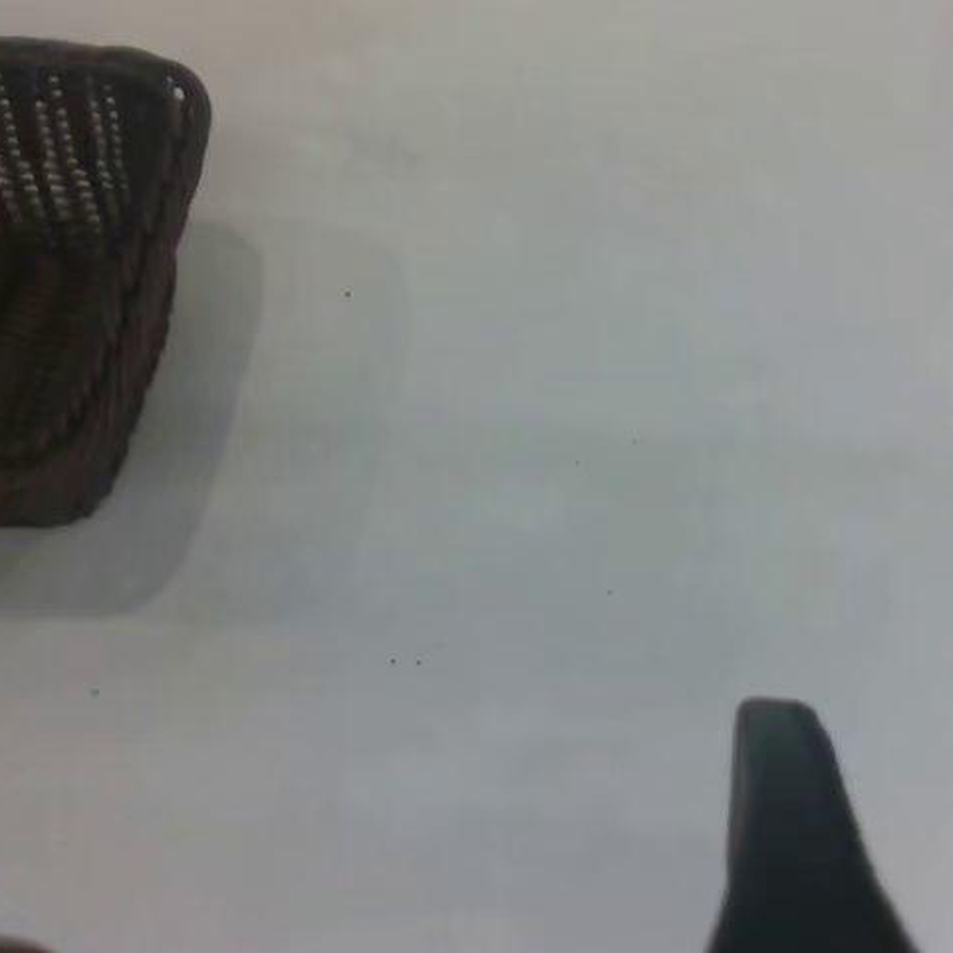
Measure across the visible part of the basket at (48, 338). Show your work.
Physical size ≈ 18.6 cm
Edge pixels: (60, 42), (60, 525)
Size in the image = 525 - 42 = 483 px
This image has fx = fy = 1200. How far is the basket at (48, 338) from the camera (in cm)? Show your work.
Depth = focal length * physical size / size in the image = 1200 * 18.6 / 483 = 46.2 cm
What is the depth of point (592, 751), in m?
0.44
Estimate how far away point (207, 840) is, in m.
0.42
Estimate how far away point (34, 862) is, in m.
0.41
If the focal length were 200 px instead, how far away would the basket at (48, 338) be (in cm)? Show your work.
Depth = focal length * physical size / size in the image = 200 * 18.6 / 483 = 7.7 cm
